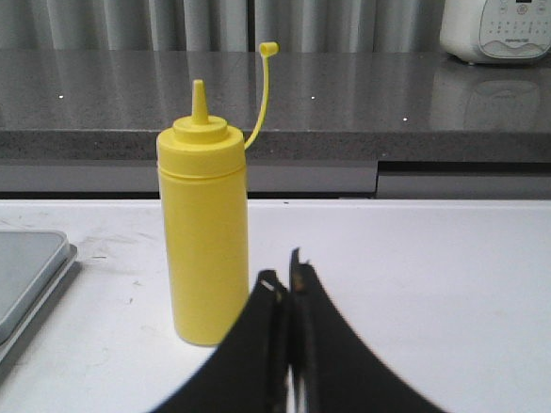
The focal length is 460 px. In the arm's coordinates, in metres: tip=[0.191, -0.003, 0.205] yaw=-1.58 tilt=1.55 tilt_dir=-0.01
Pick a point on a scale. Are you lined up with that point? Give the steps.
Scale: at (24, 264)
Where the gripper would land, going straight down: below the picture
Offset right in the picture ≈ -0.230 m
Offset up in the picture ≈ 0.253 m
Picture right, in the arm's axes = (cos(yaw), sin(yaw)) = (cos(-1.58), sin(-1.58)) = (-0.009, -1.000)
Picture up, in the arm's axes = (-sin(yaw), cos(yaw)) = (1.000, -0.009)
Move = offset right * picture right + offset up * picture up = -0.230 * (-0.009, -1.000) + 0.253 * (1.000, -0.009) = (0.255, 0.228) m
Target = tip + move = (0.191, -0.003) + (0.255, 0.228) = (0.446, 0.225) m
Length of the move = sqrt(0.255^2 + 0.228^2) = 0.342 m
Lined up (within 0.02 m)? 0.342 >= 0.02, so no
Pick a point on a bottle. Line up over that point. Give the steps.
Bottle: at (201, 150)
Where the gripper would land, going straight down: below the picture
Offset right in the picture ≈ -0.056 m
Offset up in the picture ≈ 0.197 m
Picture right, in the arm's axes = (cos(yaw), sin(yaw)) = (cos(-1.58), sin(-1.58)) = (-0.009, -1.000)
Picture up, in the arm's axes = (-sin(yaw), cos(yaw)) = (1.000, -0.009)
Move = offset right * picture right + offset up * picture up = -0.056 * (-0.009, -1.000) + 0.197 * (1.000, -0.009) = (0.198, 0.054) m
Target = tip + move = (0.191, -0.003) + (0.198, 0.054) = (0.389, 0.051) m
Length of the move = sqrt(0.198^2 + 0.054^2) = 0.205 m
Lined up before the move (within 0.02 m)? 0.205 >= 0.02, so no
